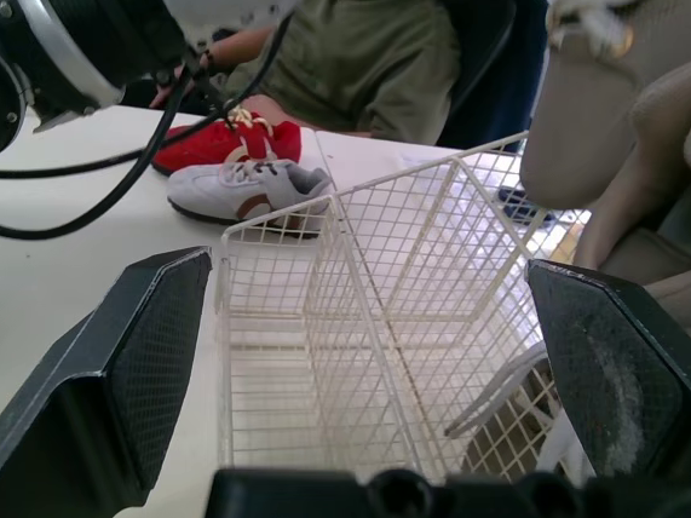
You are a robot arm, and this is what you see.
Need depth of the olive shirt near [370, 51] from the camera. No need to be exact. Don't use digits. Eighty-eight centimetres.
Estimate the camera's range to point [470, 15]. No need to be exact. Don't use digits. Eighty-seven centimetres.
Point [427, 50] or point [429, 328]: which one is nearer the camera? Point [429, 328].
